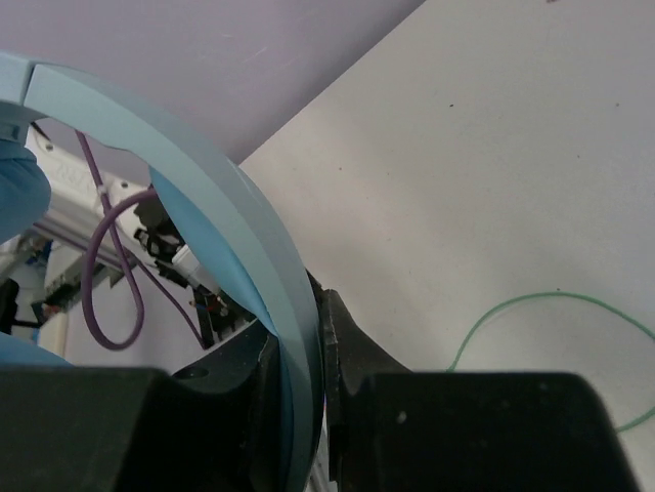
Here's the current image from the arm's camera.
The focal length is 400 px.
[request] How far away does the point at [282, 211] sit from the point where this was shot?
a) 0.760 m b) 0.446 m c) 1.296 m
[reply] a
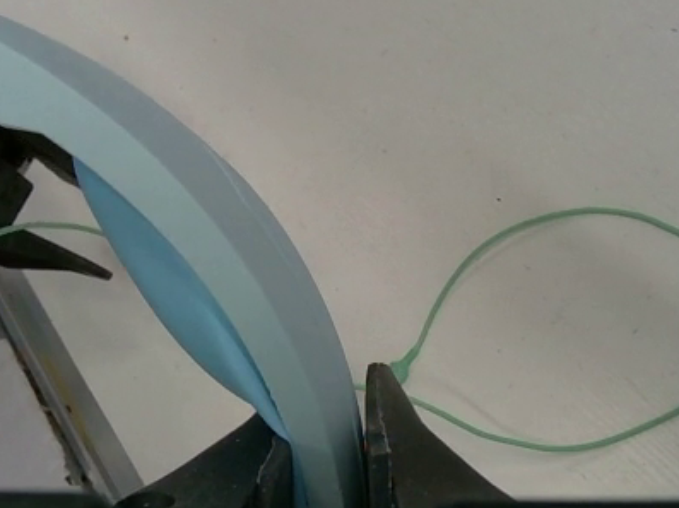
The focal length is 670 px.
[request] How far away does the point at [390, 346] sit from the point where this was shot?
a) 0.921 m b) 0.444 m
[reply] b
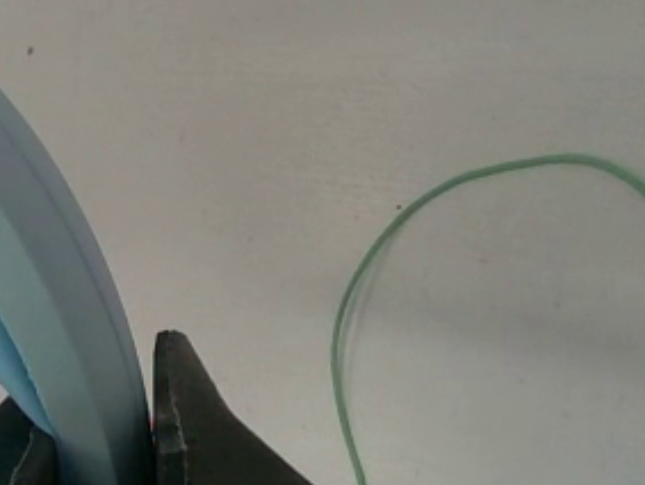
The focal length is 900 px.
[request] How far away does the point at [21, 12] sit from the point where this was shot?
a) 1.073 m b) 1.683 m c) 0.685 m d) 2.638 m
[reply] c
